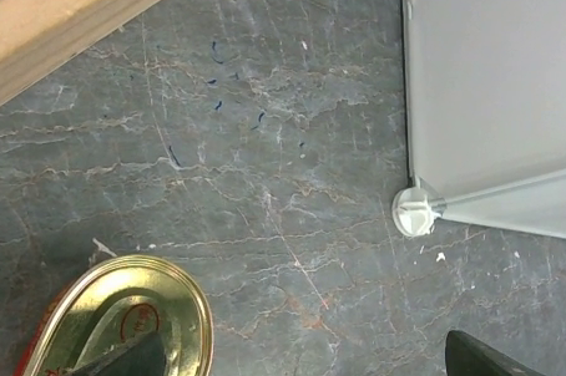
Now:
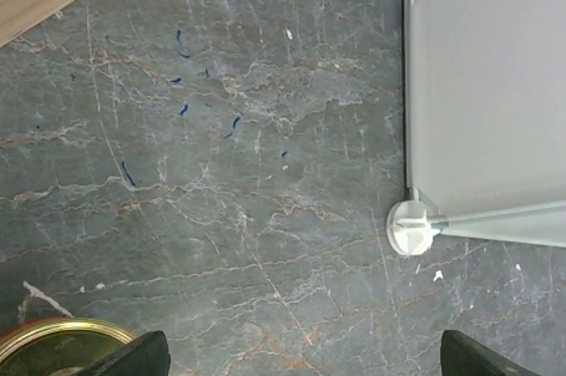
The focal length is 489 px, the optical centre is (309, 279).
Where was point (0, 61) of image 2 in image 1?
[78, 65]
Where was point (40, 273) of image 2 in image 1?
[106, 232]
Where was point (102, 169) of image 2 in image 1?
[154, 151]
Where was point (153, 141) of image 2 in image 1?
[194, 130]
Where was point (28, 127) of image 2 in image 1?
[97, 116]
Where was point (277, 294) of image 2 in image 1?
[297, 263]
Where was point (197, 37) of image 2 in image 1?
[229, 47]
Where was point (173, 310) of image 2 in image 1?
[211, 270]
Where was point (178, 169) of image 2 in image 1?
[214, 154]
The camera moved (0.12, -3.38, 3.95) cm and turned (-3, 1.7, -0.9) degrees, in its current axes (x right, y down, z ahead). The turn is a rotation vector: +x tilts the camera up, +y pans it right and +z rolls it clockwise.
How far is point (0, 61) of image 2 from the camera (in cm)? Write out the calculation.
Same point in image 1: (78, 65)
Lens distortion: small
Corrected for the turn = (78, 65) rotated by (3, -1.7, 0.9) degrees = (58, 26)
Parallax in x = 58 - 0 = 58 px
Pixels from centre = 58 - 309 = -251 px
Depth = (focal length · move right - pixels from centre · move ahead) / parallax = (489 · 0.12 - (-251) · 3.95) / 58 = (58.68 - (-991.45)) / 58 = 1050.13 / 58 = 18.1 cm
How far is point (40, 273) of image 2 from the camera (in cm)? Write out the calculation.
Same point in image 1: (106, 232)
Lens distortion: small
Corrected for the turn = (106, 232) rotated by (3, -1.7, 0.9) degrees = (88, 202)
Parallax in y = 202 - 273 = -71 px
Pixels from centre = 202 - 279 = -77 px
Depth = (focal length · move down - pixels from centre · move ahead) / parallax = (489 · (-3.38) - (-77) · 3.95) / (-71) = (-1652.82 - (-304.15)) / (-71) = -1348.67 / (-71) = 19.0 cm
